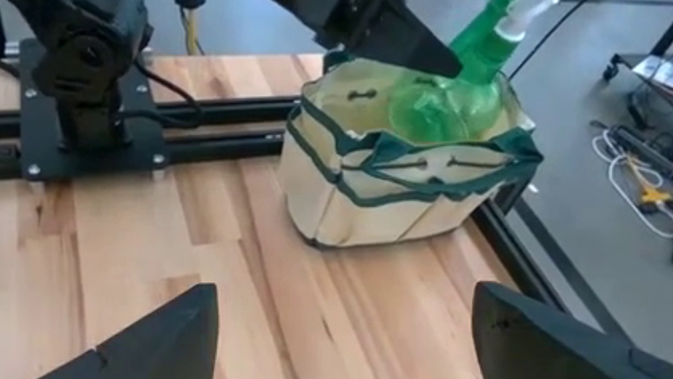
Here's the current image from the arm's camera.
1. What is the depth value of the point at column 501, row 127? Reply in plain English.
Measured from the camera, the point at column 501, row 127 is 449 mm away.
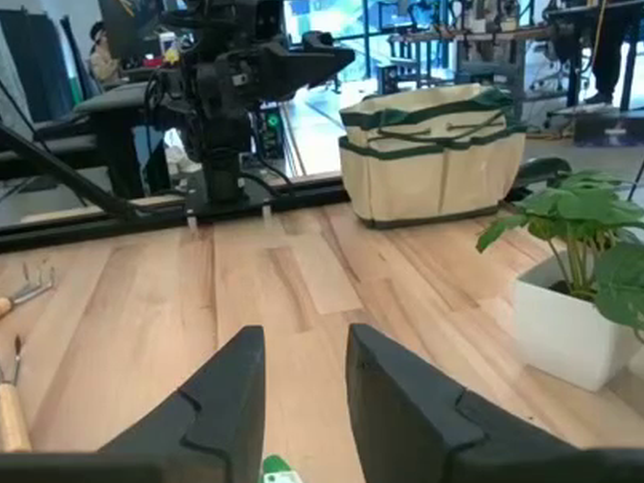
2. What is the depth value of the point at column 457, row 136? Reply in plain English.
Measured from the camera, the point at column 457, row 136 is 602 mm away.
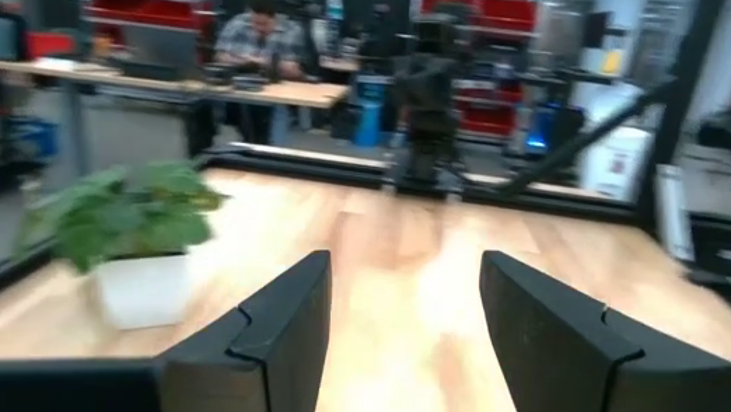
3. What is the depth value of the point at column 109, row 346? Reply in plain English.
Measured from the camera, the point at column 109, row 346 is 351 mm away.
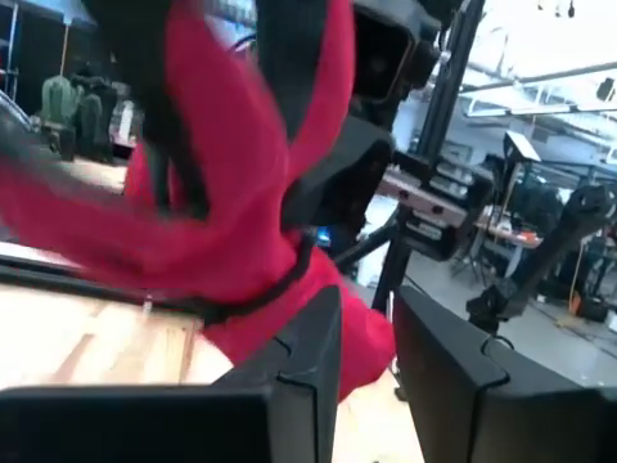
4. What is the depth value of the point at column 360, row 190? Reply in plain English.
Measured from the camera, the point at column 360, row 190 is 212 mm away.
